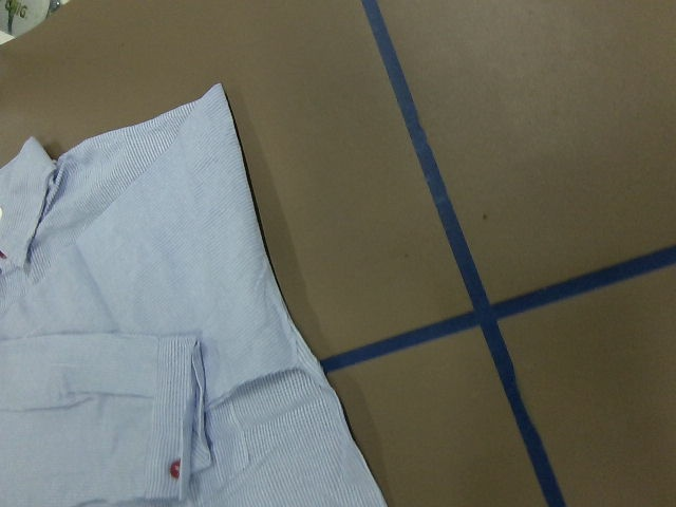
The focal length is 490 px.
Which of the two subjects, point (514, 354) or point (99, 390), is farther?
point (99, 390)

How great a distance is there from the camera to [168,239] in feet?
1.273

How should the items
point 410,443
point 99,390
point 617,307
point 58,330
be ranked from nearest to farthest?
point 617,307, point 410,443, point 99,390, point 58,330

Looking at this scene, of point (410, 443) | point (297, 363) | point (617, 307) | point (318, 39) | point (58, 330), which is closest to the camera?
point (617, 307)

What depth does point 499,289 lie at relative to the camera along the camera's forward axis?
0.294 metres

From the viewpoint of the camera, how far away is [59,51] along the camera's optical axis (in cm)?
46.5

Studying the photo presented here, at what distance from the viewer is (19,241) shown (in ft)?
1.483

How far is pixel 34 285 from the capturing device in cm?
44.6

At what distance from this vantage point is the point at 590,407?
0.886 ft

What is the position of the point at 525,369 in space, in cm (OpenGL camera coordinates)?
(10.8, -6.8, -28.5)

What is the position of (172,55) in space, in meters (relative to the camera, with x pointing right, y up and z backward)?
(-0.140, 0.165, -0.410)

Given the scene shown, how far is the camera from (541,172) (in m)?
0.290

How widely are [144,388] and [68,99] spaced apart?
27.9cm

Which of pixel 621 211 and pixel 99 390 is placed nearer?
pixel 621 211

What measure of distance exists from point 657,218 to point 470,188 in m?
0.102

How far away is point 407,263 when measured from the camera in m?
0.317

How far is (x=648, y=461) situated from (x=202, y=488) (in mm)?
287

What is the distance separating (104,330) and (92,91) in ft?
0.708

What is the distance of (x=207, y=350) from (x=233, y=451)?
75mm

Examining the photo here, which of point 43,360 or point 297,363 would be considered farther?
point 43,360

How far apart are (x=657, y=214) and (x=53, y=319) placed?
465 mm

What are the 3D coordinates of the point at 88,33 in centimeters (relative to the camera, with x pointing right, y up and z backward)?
(-23.3, 20.3, -45.2)

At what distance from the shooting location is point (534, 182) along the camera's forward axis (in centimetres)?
29.1
